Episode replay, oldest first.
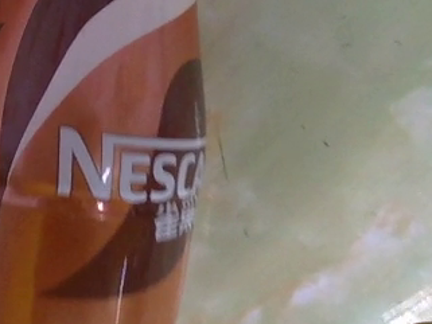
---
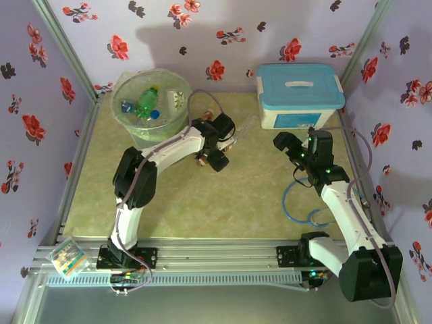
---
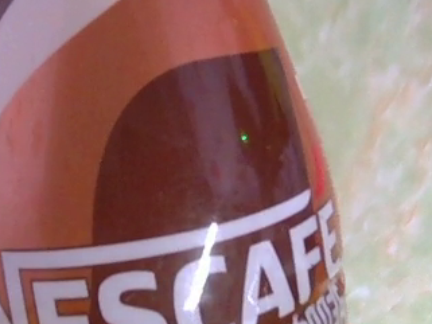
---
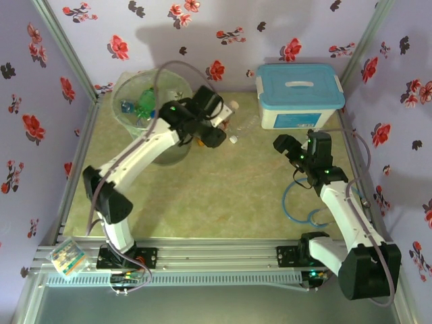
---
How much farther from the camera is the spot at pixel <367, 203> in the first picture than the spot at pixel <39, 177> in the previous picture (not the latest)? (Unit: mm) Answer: 88 mm
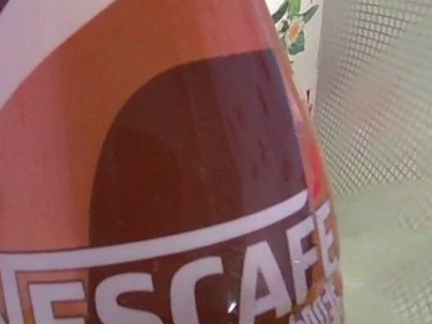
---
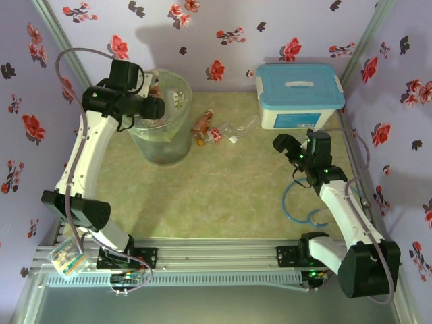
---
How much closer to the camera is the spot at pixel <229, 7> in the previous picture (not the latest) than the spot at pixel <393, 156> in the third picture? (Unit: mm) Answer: 272 mm
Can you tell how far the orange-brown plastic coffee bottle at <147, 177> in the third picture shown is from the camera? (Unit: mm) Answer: 60 mm
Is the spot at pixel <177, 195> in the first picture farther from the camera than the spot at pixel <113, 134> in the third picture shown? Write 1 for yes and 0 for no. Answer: 1
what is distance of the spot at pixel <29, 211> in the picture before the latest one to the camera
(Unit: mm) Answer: 59 mm
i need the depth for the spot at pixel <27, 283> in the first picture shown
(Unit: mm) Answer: 97 mm
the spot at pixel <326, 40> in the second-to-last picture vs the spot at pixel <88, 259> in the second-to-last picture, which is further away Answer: the spot at pixel <326, 40> in the second-to-last picture
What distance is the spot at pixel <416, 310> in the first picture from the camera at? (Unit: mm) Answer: 156 mm
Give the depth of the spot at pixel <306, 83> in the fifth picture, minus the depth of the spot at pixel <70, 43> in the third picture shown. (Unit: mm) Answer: 168 mm
